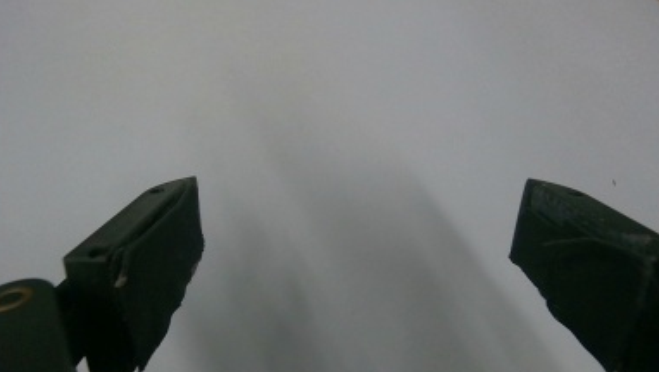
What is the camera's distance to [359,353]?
0.498 feet

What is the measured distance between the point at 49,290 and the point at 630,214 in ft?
0.837

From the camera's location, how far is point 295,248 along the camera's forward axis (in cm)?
16.3

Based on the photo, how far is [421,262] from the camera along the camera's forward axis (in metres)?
0.172

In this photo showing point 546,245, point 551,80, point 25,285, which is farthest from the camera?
point 551,80

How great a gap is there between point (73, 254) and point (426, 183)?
15.8 centimetres

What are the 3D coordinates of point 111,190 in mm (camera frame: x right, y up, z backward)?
(-94, -2, -157)

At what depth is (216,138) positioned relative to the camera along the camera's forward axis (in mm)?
177

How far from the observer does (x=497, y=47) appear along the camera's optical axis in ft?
0.790

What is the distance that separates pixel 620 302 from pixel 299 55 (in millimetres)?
180

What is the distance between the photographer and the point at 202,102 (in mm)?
182

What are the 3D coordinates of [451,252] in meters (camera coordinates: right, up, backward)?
(0.057, -0.031, -0.177)

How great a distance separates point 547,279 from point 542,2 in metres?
0.264

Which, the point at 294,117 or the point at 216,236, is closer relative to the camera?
the point at 216,236

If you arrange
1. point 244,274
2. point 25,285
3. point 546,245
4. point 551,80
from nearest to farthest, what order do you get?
point 25,285 → point 546,245 → point 244,274 → point 551,80

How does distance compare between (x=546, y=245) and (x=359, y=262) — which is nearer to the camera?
(x=546, y=245)

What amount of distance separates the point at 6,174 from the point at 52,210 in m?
0.026

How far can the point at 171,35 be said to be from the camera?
19.5 cm

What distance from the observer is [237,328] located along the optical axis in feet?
0.481

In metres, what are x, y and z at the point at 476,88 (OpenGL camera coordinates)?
(0.087, 0.058, -0.222)

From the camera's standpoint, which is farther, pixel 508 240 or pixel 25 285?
pixel 508 240

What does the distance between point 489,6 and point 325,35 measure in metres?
0.124

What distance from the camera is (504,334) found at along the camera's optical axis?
0.546ft
